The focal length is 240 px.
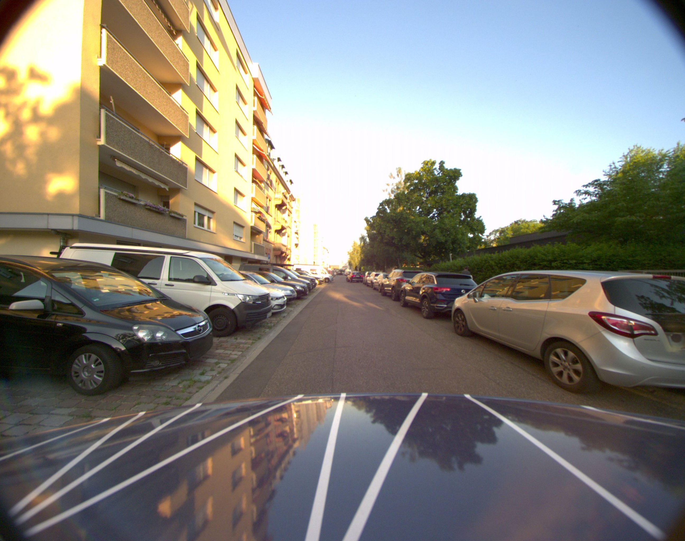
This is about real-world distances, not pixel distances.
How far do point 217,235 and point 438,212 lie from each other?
2129cm

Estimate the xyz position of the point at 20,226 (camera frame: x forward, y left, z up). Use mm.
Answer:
(7100, 9556, 1387)

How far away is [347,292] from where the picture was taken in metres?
18.7

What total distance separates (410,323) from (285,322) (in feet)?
13.5

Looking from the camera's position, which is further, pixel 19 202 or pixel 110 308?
pixel 19 202

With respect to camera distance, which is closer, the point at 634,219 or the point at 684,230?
the point at 634,219

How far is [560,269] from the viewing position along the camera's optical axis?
8775mm

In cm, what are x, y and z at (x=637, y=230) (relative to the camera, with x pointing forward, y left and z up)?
(904, -1104, 160)

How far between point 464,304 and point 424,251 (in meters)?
22.1

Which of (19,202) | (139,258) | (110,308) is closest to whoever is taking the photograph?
(110,308)

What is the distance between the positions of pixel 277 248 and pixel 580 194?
28.2 metres

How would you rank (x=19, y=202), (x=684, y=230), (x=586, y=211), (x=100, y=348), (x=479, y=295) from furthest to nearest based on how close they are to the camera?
(x=586, y=211), (x=684, y=230), (x=19, y=202), (x=479, y=295), (x=100, y=348)

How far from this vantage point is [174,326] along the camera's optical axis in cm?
366

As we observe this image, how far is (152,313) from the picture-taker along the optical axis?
3916 millimetres

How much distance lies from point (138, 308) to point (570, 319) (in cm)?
634

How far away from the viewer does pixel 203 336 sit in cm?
399

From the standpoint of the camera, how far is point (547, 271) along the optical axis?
30.5 feet

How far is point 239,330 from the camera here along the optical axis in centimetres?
547

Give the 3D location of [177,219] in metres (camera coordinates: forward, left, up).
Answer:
(11.87, 8.18, 2.65)

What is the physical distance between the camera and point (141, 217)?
389 inches

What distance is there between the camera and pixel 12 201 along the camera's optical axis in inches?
305

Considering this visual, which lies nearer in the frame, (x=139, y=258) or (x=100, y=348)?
(x=100, y=348)

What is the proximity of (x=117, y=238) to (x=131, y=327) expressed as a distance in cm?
757
